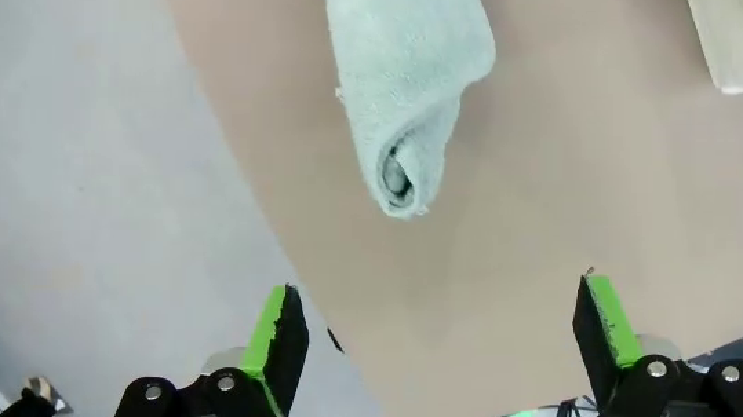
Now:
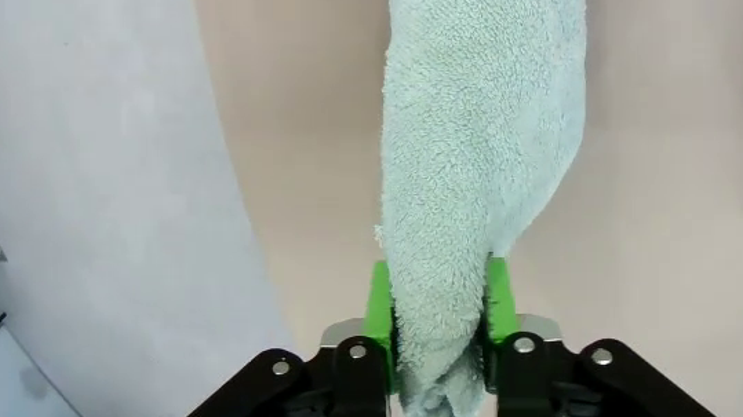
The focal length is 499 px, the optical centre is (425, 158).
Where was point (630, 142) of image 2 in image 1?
[551, 61]
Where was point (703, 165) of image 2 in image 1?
[620, 60]
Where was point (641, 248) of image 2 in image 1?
[600, 149]
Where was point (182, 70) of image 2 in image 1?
[198, 184]
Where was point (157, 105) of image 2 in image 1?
[183, 222]
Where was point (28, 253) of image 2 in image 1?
[93, 399]
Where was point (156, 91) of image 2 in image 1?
[178, 210]
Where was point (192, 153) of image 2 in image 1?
[226, 259]
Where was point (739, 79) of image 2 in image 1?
out of view
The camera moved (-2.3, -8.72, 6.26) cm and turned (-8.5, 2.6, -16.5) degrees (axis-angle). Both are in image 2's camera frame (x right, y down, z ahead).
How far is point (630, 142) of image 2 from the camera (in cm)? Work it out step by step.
Match in image 1: (551, 61)
Lens distortion: too large to triangulate
Depth by eye: about 28.6 cm
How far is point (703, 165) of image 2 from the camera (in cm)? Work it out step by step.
Match in image 1: (620, 60)
Lens distortion: too large to triangulate
Depth by eye: about 28.3 cm
